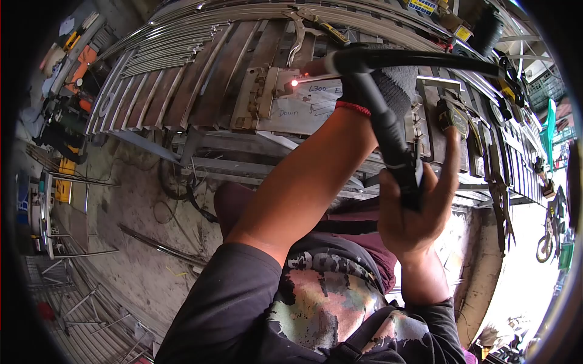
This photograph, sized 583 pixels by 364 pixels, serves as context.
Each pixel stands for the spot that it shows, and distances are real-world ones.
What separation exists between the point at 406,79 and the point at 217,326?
35.1 cm

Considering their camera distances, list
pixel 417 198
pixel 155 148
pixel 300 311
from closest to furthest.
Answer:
pixel 417 198, pixel 300 311, pixel 155 148

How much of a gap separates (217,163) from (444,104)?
1194 millimetres

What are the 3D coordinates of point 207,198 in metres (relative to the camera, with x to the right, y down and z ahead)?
(-0.592, 0.082, 1.146)

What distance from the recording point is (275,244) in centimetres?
25.8

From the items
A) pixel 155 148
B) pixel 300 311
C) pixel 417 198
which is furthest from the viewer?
pixel 155 148

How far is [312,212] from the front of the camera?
0.234 m

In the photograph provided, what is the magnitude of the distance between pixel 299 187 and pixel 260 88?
0.197 meters

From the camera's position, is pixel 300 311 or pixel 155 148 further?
pixel 155 148

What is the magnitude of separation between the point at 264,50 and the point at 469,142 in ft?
1.648

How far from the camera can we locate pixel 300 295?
0.248 meters

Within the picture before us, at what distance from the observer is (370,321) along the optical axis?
0.648 ft

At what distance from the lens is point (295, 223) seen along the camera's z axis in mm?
242

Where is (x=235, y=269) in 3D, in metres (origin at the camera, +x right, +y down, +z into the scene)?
(-0.076, 0.105, 0.210)

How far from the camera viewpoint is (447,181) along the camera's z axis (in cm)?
12.6

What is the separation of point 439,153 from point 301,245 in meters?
0.368

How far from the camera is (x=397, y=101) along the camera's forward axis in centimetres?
16.9

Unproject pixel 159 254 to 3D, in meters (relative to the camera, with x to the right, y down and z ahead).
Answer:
(-1.075, 0.538, 1.101)

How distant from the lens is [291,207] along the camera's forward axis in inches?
8.85

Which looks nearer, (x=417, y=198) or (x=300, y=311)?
(x=417, y=198)

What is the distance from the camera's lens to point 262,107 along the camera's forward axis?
0.918ft

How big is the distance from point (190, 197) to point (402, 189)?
1.084 meters
